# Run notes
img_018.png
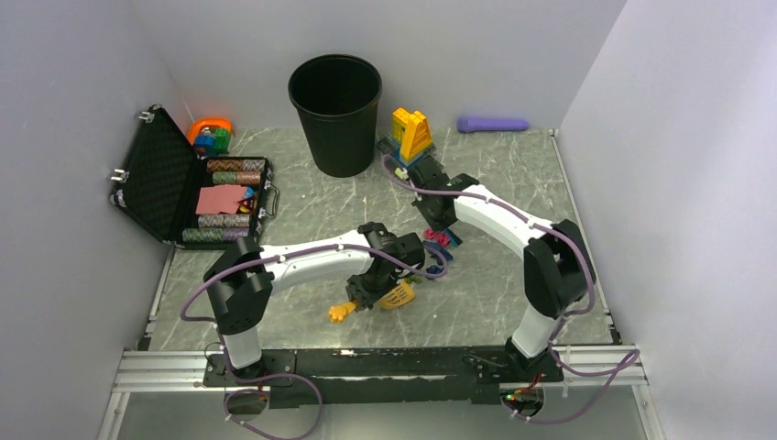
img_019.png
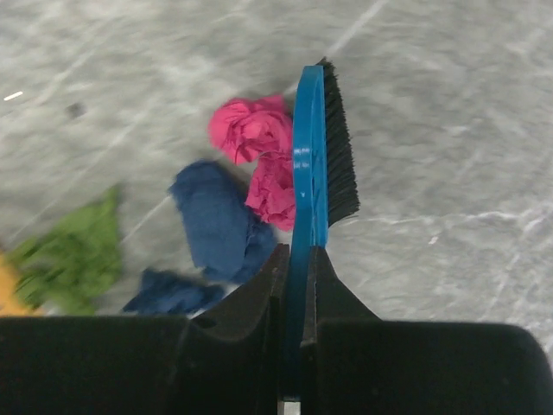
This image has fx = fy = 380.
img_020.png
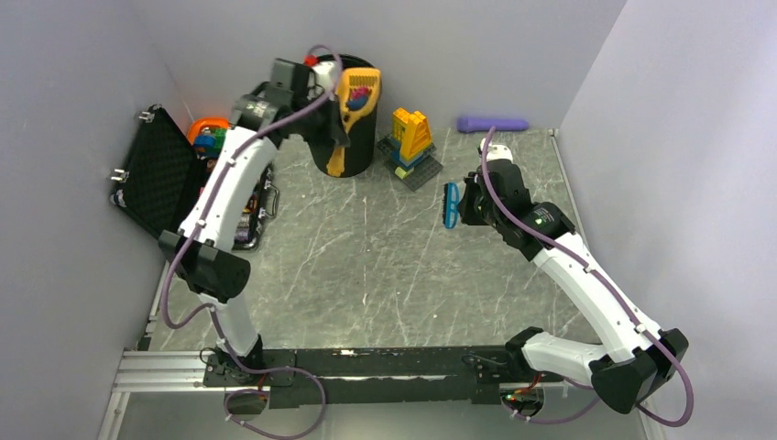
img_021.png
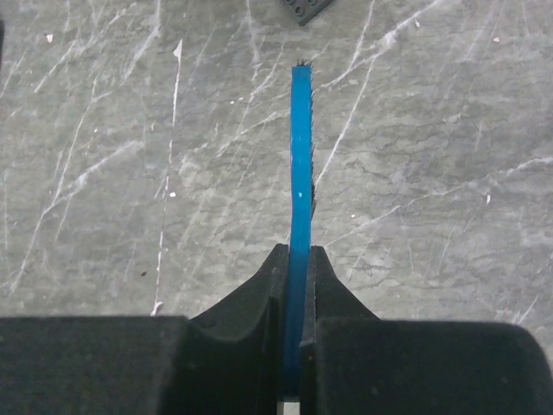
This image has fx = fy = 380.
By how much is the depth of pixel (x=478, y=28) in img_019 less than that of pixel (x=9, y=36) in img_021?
30.3 centimeters

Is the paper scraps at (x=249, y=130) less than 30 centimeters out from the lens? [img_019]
yes

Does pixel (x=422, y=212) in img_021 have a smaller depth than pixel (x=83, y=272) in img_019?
no

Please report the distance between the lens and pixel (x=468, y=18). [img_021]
34.5 centimeters

